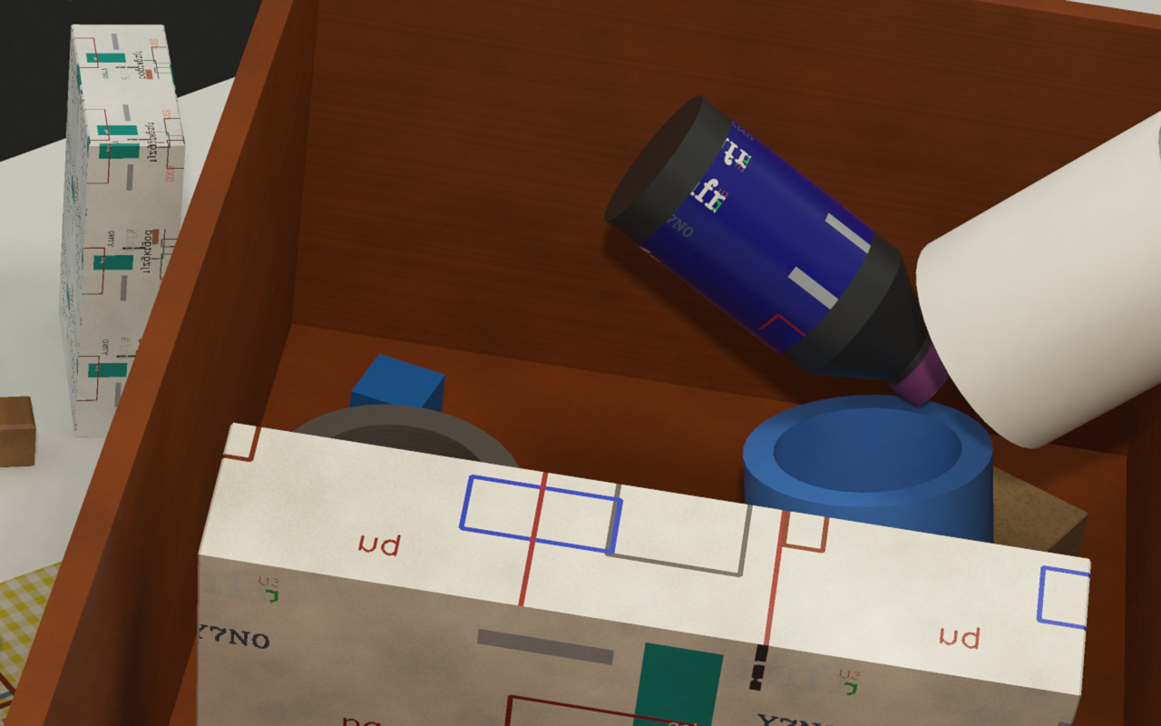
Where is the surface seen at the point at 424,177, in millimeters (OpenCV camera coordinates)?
(-68, -80, 1783)

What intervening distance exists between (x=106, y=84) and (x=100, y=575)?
1.325ft

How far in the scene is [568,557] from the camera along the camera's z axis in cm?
140.3

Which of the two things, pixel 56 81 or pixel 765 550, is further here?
pixel 56 81

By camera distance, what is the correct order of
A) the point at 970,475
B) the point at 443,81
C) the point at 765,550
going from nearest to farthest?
the point at 765,550
the point at 970,475
the point at 443,81

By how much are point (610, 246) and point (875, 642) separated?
436 millimetres

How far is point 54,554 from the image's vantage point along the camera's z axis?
169.0cm

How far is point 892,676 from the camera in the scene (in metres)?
1.390

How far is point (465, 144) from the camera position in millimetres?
1771

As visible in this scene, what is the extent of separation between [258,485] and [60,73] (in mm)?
1986

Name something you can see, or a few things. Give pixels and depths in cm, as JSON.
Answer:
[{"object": "bottle", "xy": [775, 253], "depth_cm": 163.7}]

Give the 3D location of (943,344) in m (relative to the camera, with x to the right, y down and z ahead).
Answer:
(0.138, -0.007, 1.565)

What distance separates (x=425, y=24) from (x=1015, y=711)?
1.581ft

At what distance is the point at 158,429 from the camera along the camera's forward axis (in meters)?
1.437

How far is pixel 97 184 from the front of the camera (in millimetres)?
1681

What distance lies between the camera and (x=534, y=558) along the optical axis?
4.600ft

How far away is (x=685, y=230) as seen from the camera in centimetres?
163.5

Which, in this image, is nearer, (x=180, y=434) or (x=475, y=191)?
(x=180, y=434)
